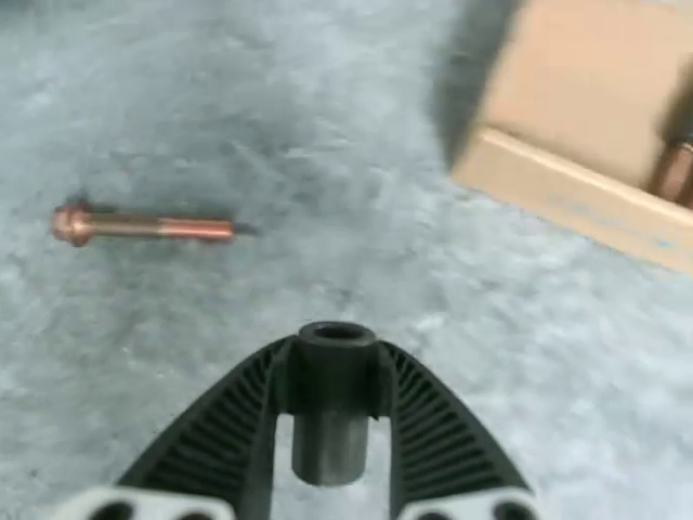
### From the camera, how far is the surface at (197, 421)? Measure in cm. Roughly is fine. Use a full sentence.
The range from the camera to the surface at (197, 421) is 9 cm.

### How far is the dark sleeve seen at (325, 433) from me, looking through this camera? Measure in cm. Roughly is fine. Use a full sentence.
The z-distance from the camera to the dark sleeve seen at (325, 433) is 12 cm.

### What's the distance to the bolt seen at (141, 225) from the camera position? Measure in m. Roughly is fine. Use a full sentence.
The distance between the lens and the bolt seen at (141, 225) is 0.21 m.

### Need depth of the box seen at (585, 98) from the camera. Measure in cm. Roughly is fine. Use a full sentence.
The camera sees the box seen at (585, 98) at a depth of 24 cm.

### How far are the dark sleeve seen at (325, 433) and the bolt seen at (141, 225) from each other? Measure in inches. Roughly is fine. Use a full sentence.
The distance of the dark sleeve seen at (325, 433) from the bolt seen at (141, 225) is about 5 in.

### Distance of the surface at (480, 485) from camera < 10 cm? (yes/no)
yes

